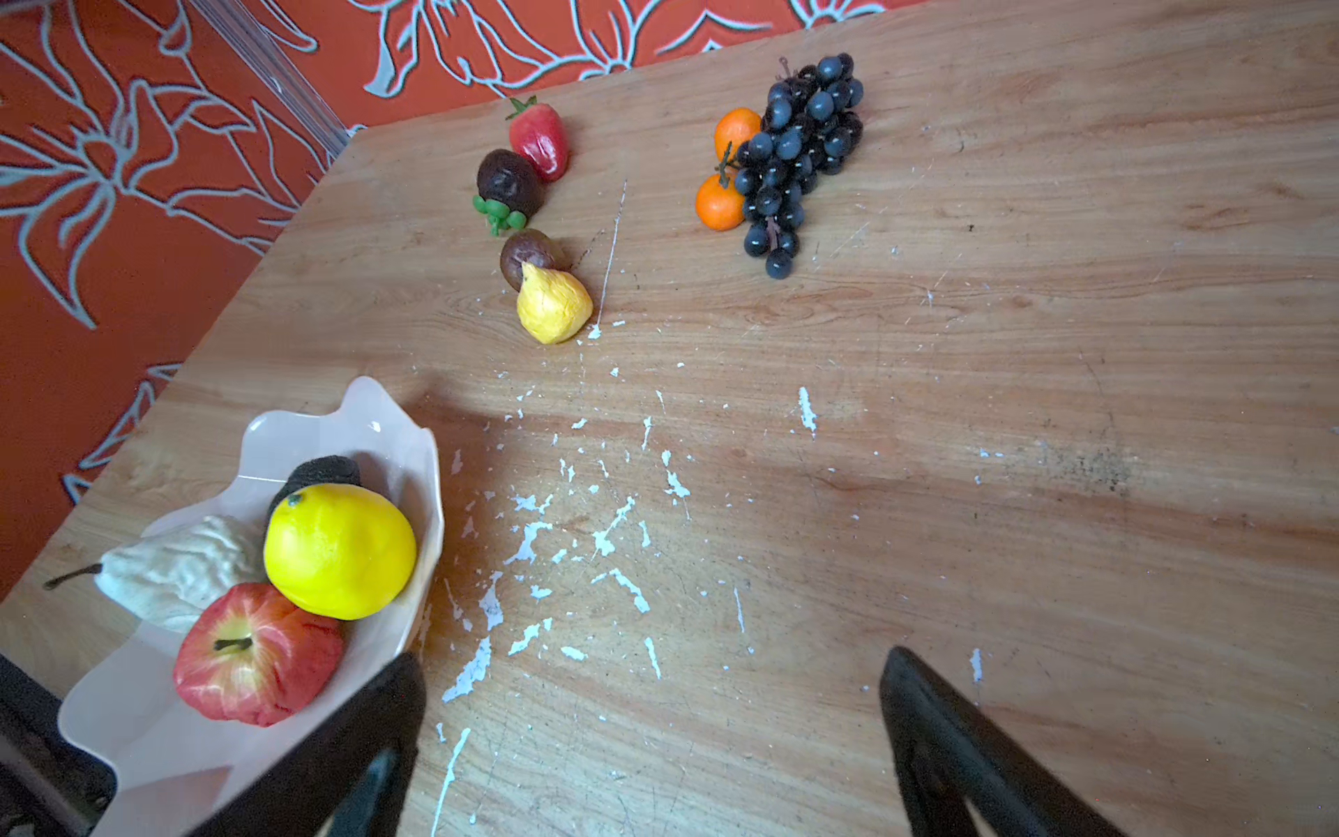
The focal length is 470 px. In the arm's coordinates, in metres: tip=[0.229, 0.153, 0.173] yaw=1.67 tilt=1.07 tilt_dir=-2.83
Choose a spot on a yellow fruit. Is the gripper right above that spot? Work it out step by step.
Yellow fruit: pixel (555, 306)
Spot straight below the gripper: (772, 698)
Gap right in the image ~ -0.118 m
Gap up in the image ~ 0.234 m
Image right, in the arm's axes = (cos(yaw), sin(yaw)) = (cos(1.67), sin(1.67)) = (-0.099, 0.995)
Image up, in the arm's axes = (-sin(yaw), cos(yaw)) = (-0.995, -0.099)
Move = gap right * image right + gap up * image up = -0.118 * (-0.099, 0.995) + 0.234 * (-0.995, -0.099) = (-0.221, -0.141) m
New position = tip + move = (0.229, 0.153) + (-0.221, -0.141) = (0.008, 0.012) m
Distance to move = sqrt((-0.221)**2 + (-0.141)**2) = 0.262 m
Lined up (within 0.02 m)? 0.262 >= 0.02, so no
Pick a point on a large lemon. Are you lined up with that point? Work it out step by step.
Large lemon: pixel (341, 550)
Spot straight below the gripper: (772, 698)
Gap right in the image ~ -0.208 m
Gap up in the image ~ 0.066 m
Image right, in the arm's axes = (cos(yaw), sin(yaw)) = (cos(1.67), sin(1.67)) = (-0.099, 0.995)
Image up, in the arm's axes = (-sin(yaw), cos(yaw)) = (-0.995, -0.099)
Move = gap right * image right + gap up * image up = -0.208 * (-0.099, 0.995) + 0.066 * (-0.995, -0.099) = (-0.045, -0.213) m
New position = tip + move = (0.229, 0.153) + (-0.045, -0.213) = (0.184, -0.060) m
Distance to move = sqrt((-0.045)**2 + (-0.213)**2) = 0.218 m
Lined up (within 0.02 m)? 0.218 >= 0.02, so no
